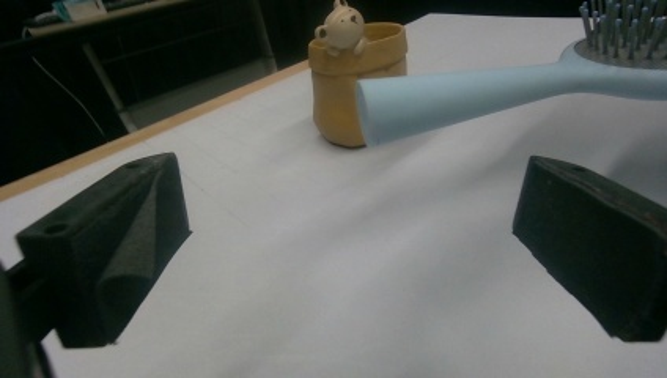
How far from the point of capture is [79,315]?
60 millimetres

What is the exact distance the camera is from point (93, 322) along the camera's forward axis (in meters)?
0.06

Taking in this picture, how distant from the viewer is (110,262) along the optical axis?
6.5 cm

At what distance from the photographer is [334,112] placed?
40.4cm

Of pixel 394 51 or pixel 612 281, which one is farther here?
pixel 394 51

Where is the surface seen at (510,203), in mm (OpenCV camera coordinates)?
(162, 13, 312)

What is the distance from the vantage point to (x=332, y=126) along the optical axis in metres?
0.41

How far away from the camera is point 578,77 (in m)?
0.26

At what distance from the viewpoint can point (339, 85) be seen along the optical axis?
387 mm

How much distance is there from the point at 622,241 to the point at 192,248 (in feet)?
1.02

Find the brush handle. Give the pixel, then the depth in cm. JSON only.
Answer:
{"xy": [472, 90], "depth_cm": 24.3}

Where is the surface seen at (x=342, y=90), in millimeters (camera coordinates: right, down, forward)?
(10, -112, 388)

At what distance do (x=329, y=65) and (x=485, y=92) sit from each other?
18.6cm

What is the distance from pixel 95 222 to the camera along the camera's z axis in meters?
0.06

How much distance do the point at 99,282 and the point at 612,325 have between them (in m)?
0.10

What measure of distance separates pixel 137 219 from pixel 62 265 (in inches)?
0.67

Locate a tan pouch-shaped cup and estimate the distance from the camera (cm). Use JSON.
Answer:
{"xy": [337, 101], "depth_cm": 39.5}
